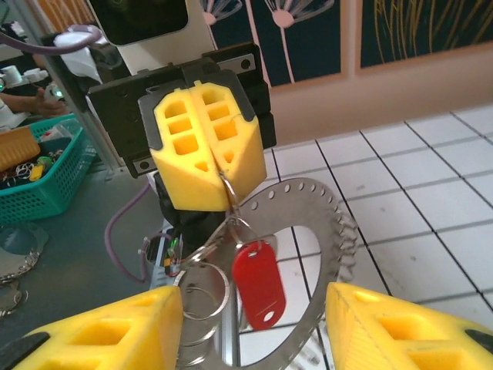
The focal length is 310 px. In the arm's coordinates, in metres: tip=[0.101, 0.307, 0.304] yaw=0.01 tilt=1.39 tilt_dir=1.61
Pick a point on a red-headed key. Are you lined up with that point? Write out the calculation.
Red-headed key: pixel (259, 283)
Spot straight below the gripper: below the picture
Offset right in the picture ≈ -0.001 m
Offset up in the picture ≈ 0.023 m
Picture right, in the arm's axes = (cos(yaw), sin(yaw)) = (cos(0.01), sin(0.01)) = (1.000, 0.010)
Picture up, in the arm's axes = (-sin(yaw), cos(yaw)) = (-0.010, 1.000)
Move = offset right · picture right + offset up · picture up = -0.001 · (1.000, 0.010) + 0.023 · (-0.010, 1.000) = (-0.001, 0.023) m
New position = tip + move = (0.101, 0.307) + (-0.001, 0.023) = (0.100, 0.330) m
Length of the move = √((-0.001)² + 0.023²) = 0.023 m
Lined up (within 0.02 m)? 0.023 ≥ 0.02, so no
